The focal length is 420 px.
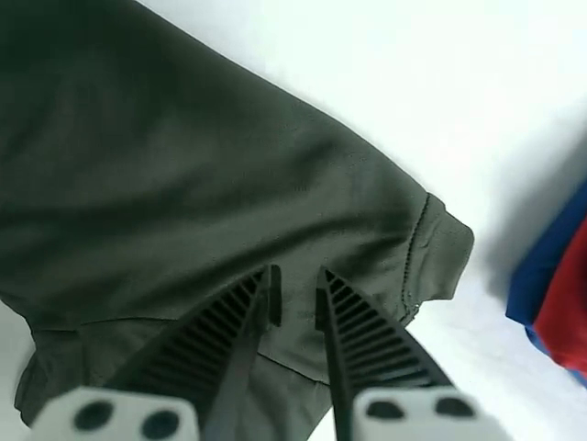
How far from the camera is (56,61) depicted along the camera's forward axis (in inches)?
7.51

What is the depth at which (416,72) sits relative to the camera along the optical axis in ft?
0.646

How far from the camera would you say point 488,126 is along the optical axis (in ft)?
0.665

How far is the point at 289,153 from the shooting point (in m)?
0.201

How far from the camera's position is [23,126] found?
19.5 centimetres

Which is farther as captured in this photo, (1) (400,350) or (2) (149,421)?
(1) (400,350)

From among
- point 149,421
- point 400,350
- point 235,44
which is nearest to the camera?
point 149,421

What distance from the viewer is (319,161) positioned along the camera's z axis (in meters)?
0.202

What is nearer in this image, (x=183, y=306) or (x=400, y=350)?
(x=400, y=350)

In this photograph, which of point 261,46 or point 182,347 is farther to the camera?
point 261,46

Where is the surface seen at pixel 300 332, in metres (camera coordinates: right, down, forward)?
(0.006, 0.060, 0.212)

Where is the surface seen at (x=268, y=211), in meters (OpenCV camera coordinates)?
(-0.010, -0.001, 0.205)

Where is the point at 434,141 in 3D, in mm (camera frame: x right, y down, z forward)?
(71, -36, 203)

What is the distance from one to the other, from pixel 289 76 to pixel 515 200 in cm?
12.8

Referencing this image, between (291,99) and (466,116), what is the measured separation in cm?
8.5

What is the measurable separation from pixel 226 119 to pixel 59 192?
8.7 centimetres

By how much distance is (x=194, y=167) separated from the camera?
0.200m

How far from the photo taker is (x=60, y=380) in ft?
0.698

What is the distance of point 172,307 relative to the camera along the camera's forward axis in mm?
212

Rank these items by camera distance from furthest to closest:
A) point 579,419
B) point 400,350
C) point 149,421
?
point 579,419 → point 400,350 → point 149,421

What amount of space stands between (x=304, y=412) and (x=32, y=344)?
14.4cm

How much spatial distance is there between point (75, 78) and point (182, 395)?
0.545 feet

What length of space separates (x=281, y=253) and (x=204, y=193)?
48mm
